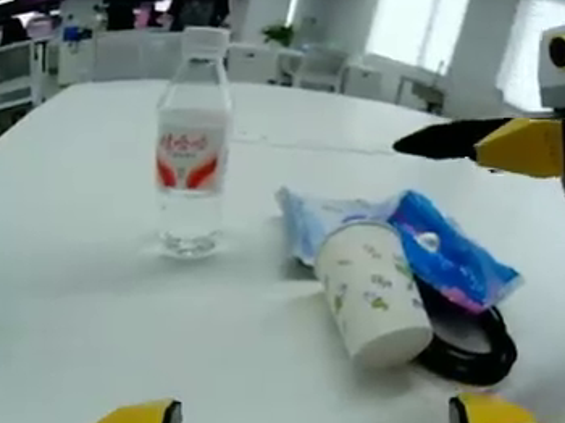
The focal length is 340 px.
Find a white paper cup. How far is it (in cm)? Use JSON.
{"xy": [362, 270], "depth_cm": 20.6}
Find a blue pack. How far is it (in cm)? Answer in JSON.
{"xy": [449, 262], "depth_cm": 27.6}
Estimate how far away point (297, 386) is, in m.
0.197
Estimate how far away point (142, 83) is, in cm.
82.9
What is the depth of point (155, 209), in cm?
32.0
